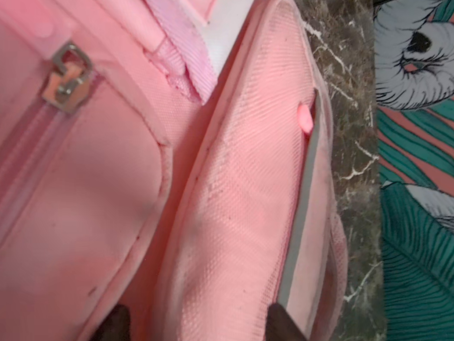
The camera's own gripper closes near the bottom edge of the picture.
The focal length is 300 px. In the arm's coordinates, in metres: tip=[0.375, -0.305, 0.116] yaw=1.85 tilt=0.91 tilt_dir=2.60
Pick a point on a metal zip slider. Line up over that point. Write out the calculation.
Metal zip slider: at (66, 91)
Going straight down, the gripper lands at: (192, 322)
Error right in the picture ≈ -0.039 m
Error up in the picture ≈ 0.063 m
Picture right, in the arm's axes = (cos(yaw), sin(yaw)) = (cos(1.85), sin(1.85)) = (-0.276, 0.961)
Picture up, in the arm's axes = (-sin(yaw), cos(yaw)) = (-0.961, -0.276)
Move = error right × picture right + error up × picture up = -0.039 × (-0.276, 0.961) + 0.063 × (-0.961, -0.276) = (-0.050, -0.055) m
Target = tip + move = (0.375, -0.305) + (-0.050, -0.055) = (0.325, -0.360) m
Distance to move = √((-0.050)² + (-0.055)²) = 0.074 m
Lined up already (within 0.02 m)? 0.074 ≥ 0.02, so no
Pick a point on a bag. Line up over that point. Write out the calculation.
Bag: at (58, 121)
Going straight down, the gripper lands at: (192, 322)
Error right in the picture ≈ -0.041 m
Error up in the picture ≈ 0.056 m
Picture right, in the arm's axes = (cos(yaw), sin(yaw)) = (cos(1.85), sin(1.85)) = (-0.276, 0.961)
Picture up, in the arm's axes = (-sin(yaw), cos(yaw)) = (-0.961, -0.276)
Move = error right × picture right + error up × picture up = -0.041 × (-0.276, 0.961) + 0.056 × (-0.961, -0.276) = (-0.042, -0.055) m
Target = tip + move = (0.375, -0.305) + (-0.042, -0.055) = (0.333, -0.360) m
Distance to move = √((-0.042)² + (-0.055)²) = 0.069 m
Lined up already (within 0.02 m)? 0.069 ≥ 0.02, so no
